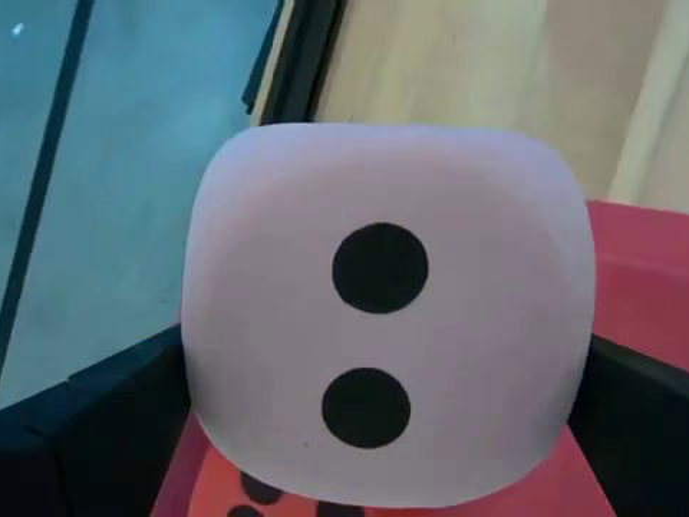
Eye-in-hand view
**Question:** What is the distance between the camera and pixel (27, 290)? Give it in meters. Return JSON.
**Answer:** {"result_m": 1.425}

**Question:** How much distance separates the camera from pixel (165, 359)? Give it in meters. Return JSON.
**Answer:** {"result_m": 0.087}

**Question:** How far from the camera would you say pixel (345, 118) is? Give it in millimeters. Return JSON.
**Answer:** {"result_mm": 258}

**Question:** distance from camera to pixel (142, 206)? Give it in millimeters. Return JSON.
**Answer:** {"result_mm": 1322}

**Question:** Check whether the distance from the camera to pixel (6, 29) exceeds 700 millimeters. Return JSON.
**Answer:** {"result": true}

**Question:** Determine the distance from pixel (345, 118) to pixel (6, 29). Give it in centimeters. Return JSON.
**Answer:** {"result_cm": 185.2}

